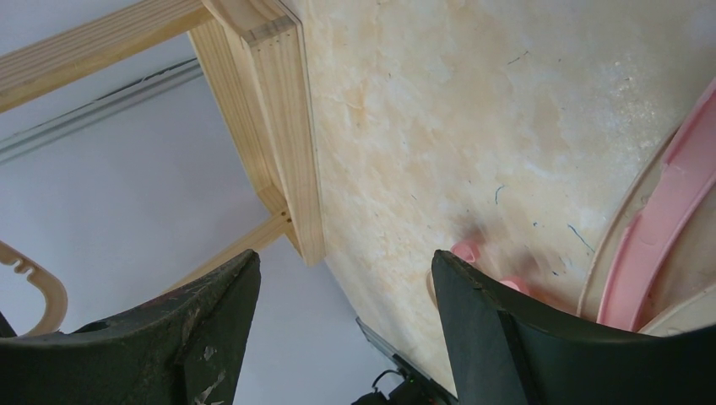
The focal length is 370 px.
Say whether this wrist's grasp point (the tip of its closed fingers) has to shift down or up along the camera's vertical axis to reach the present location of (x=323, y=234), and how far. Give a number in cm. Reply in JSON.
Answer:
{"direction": "down", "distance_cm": 3.8}

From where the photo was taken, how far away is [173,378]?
0.249ft

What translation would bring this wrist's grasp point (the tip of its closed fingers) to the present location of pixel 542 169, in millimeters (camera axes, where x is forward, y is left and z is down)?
(36, -98, -39)

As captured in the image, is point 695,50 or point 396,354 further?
point 396,354

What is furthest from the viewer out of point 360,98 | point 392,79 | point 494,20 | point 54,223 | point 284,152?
point 54,223

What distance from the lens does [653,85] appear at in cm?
12.5

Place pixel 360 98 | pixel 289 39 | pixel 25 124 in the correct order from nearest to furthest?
pixel 360 98, pixel 289 39, pixel 25 124

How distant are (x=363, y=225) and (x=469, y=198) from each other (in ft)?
0.797

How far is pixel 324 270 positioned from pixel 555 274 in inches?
30.25

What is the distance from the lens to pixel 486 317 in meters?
0.092

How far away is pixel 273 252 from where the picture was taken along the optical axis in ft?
2.950

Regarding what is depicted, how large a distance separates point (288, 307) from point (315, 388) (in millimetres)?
227

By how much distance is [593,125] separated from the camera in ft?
0.491

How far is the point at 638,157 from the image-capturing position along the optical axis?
0.142 m

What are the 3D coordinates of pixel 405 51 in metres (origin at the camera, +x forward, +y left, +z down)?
(0.225, -0.029, -0.095)

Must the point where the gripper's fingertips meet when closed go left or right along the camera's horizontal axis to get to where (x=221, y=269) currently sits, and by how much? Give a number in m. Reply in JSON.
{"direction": "left", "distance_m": 0.039}

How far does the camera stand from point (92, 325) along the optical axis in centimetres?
7.7

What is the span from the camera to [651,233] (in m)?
0.142

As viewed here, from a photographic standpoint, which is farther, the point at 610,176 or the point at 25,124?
the point at 25,124

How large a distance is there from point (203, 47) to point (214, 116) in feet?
1.137

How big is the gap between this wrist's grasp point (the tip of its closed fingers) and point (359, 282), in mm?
564

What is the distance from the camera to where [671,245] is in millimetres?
138

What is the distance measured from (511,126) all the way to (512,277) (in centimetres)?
11.6

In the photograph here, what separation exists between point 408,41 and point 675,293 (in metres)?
0.182

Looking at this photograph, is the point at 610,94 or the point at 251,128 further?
the point at 251,128

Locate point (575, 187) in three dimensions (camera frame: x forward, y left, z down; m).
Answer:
(0.174, -0.104, -0.008)

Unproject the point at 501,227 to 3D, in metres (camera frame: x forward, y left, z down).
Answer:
(0.239, -0.094, 0.015)
